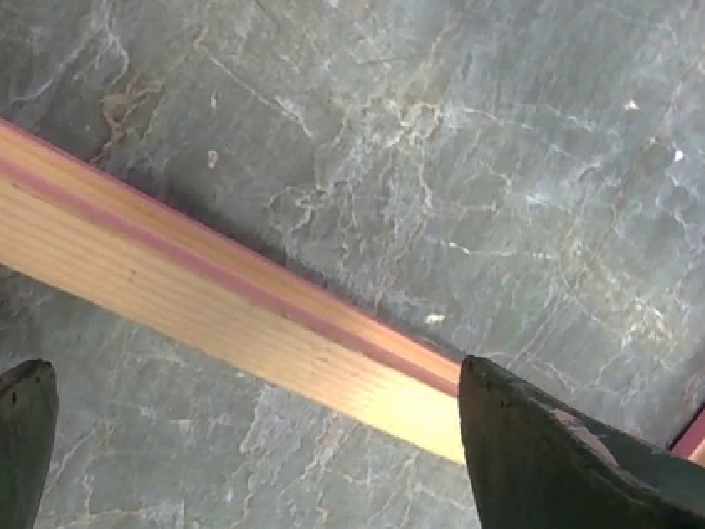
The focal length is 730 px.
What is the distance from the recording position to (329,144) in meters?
0.16

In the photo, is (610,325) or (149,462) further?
(610,325)

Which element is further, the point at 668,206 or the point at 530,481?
the point at 668,206

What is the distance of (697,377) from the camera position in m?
0.25

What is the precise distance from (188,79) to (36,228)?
0.04 m

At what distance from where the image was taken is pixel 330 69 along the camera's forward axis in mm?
156

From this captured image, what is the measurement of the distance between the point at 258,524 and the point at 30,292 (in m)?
0.09

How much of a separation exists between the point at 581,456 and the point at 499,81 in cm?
10.4

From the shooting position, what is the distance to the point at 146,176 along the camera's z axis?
0.15 m

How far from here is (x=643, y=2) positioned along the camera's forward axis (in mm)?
183

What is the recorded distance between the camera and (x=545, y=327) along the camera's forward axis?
211mm

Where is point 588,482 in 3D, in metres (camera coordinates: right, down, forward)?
(0.029, 0.027, 0.092)

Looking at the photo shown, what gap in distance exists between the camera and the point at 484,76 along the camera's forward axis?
172mm

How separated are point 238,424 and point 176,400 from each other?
0.060 ft

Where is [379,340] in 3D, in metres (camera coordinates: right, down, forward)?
(0.006, 0.019, 0.182)

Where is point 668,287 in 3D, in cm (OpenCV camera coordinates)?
(9.2, 0.7, 22.5)

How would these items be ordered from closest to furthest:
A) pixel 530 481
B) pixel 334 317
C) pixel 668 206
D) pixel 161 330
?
1. pixel 530 481
2. pixel 161 330
3. pixel 334 317
4. pixel 668 206

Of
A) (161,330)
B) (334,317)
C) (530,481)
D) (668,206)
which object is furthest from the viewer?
(668,206)

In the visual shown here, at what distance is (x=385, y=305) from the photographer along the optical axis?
0.18m

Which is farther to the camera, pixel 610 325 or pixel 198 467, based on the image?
pixel 610 325

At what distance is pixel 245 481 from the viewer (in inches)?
7.41

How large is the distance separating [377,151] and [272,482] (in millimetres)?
92
